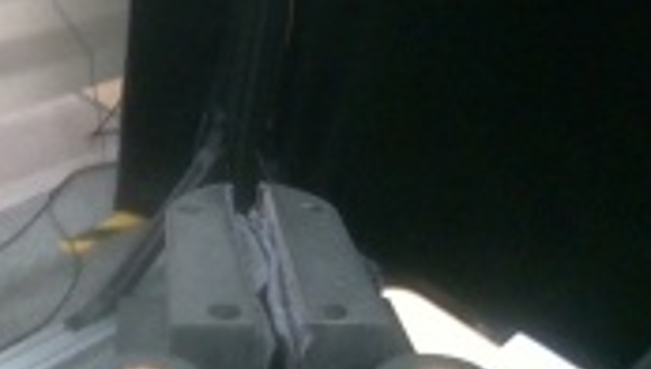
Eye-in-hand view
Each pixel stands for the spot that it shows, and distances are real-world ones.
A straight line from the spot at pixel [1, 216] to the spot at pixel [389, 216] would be 0.8 m long.
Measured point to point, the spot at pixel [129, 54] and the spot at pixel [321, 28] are 0.3 m apart.
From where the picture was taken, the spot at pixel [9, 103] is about 1.6 m away.
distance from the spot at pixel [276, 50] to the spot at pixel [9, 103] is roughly 0.6 m
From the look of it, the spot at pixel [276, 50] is 1.4 m from the camera.
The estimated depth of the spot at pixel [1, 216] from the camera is 1.7 m.
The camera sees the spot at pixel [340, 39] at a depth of 1.5 m.
